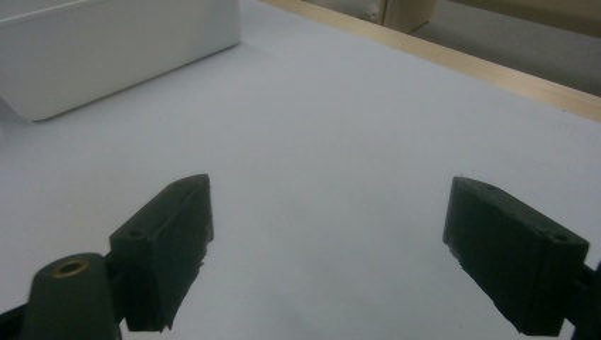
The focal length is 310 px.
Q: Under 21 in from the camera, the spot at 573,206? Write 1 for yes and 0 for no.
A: 1
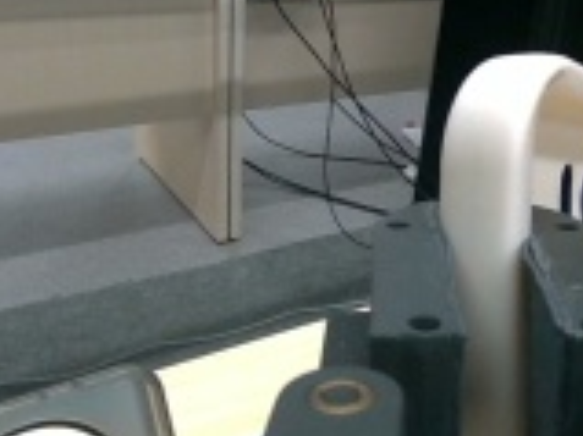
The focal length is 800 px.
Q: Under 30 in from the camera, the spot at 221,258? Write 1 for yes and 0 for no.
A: 0
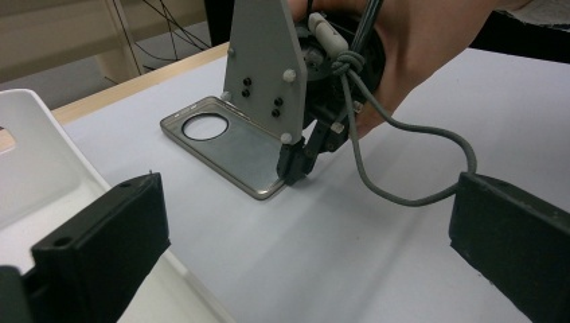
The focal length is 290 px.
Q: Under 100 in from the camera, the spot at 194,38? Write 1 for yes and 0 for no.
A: 1
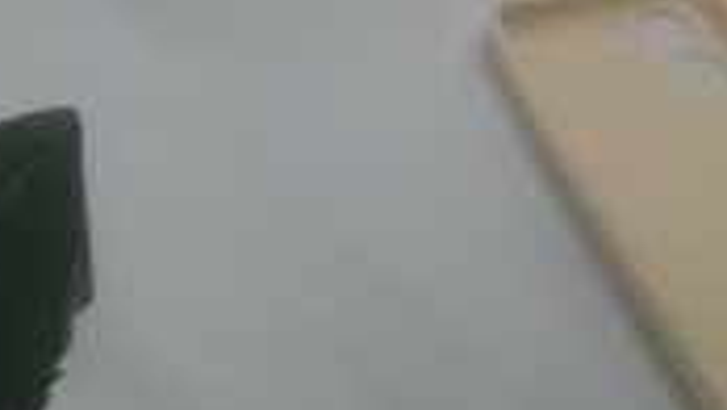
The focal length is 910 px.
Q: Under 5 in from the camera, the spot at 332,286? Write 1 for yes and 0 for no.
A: 0
